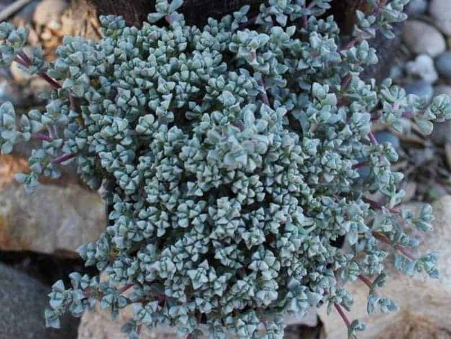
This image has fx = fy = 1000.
(1) Not the pixel distance, the real one: how far is the red stem at pixel column 395, row 246 from the beige rock at pixel column 423, row 38? Give it in millimeters.
Solution: 347 mm.
(2) Estimate depth: the red stem at pixel column 395, row 246. Give it in millimeters.
Solution: 789 mm.
(3) Would you mind estimating how wide the beige rock at pixel column 423, row 38 is? Give it in millimeters.
Solution: 34 mm.
(4) How long is it, the beige rock at pixel column 423, row 38? Give it in millimeters.
Solution: 50 mm.
(5) What's the depth to the beige rock at pixel column 423, row 38? Give it in millimeters.
Solution: 1063 mm.
